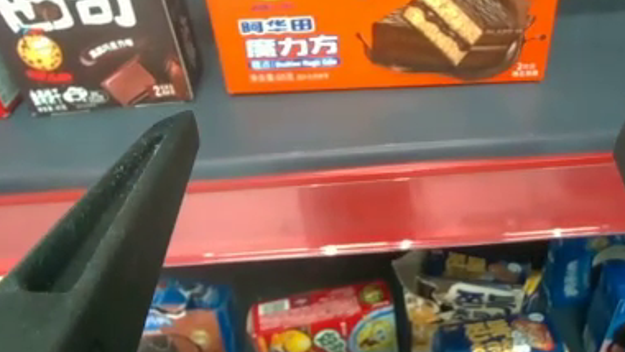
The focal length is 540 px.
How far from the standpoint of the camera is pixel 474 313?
1.684ft

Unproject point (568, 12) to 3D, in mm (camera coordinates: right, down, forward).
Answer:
(174, -111, 347)

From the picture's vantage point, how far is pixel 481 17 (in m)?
0.265

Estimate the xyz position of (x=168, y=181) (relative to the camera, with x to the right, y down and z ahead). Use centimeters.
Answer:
(-2.8, 0.1, 11.0)

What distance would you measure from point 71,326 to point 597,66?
12.07 inches

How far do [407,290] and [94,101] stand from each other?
0.347 meters

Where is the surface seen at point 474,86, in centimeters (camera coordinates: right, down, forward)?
(9.1, -5.0, 29.0)

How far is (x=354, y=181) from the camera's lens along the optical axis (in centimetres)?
25.0

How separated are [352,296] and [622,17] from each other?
369 millimetres

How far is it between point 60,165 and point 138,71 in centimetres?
6.3

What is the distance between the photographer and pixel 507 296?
0.493 m

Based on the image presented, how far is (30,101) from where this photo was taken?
31.4cm

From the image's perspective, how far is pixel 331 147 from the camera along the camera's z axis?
10.33 inches

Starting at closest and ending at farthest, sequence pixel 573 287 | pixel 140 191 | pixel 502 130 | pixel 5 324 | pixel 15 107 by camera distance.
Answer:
pixel 5 324, pixel 140 191, pixel 502 130, pixel 15 107, pixel 573 287

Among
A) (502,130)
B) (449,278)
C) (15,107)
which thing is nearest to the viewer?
(502,130)

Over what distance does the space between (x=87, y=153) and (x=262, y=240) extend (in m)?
0.103

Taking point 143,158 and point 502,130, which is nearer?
point 143,158

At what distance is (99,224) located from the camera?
9.4 centimetres

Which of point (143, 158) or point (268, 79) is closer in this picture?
point (143, 158)

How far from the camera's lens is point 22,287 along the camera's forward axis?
8.1 centimetres

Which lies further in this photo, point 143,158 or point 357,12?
point 357,12

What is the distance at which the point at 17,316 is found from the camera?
0.077 metres

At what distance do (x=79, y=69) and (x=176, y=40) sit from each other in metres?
0.057
